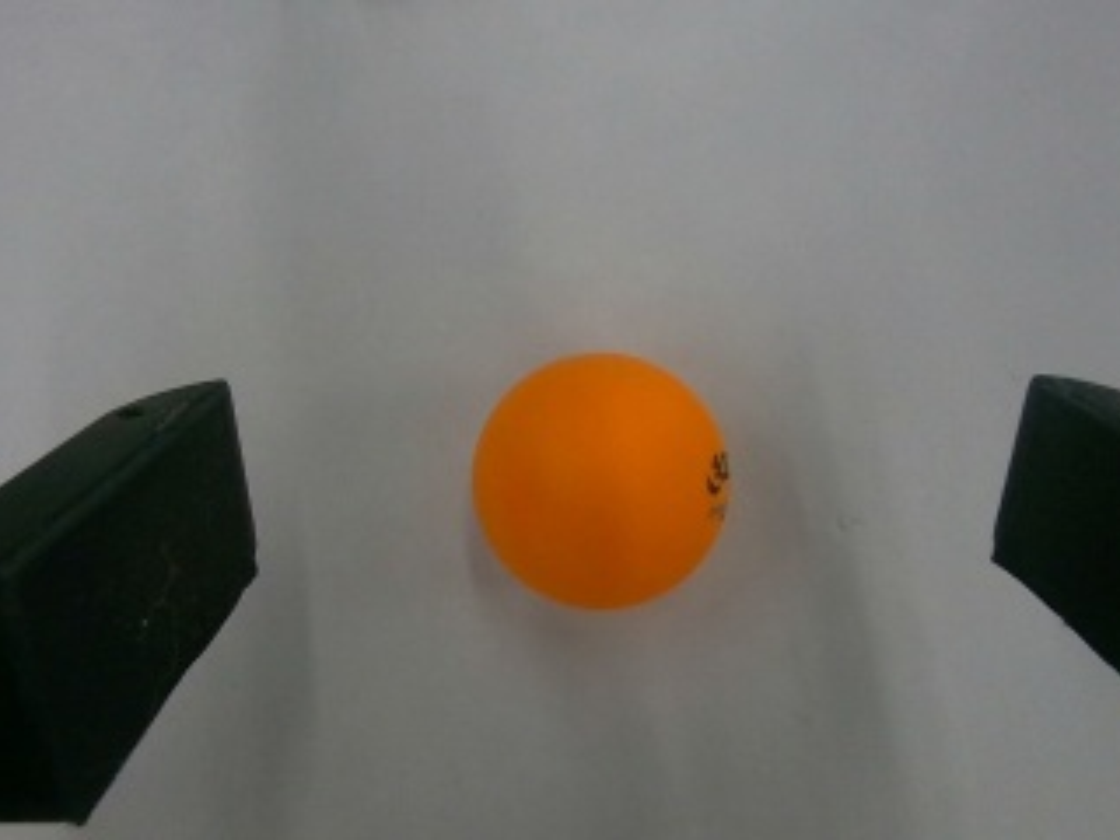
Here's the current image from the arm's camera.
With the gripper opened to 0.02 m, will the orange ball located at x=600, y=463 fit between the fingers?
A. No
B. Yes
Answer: A
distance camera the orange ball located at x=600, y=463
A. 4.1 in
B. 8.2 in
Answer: A
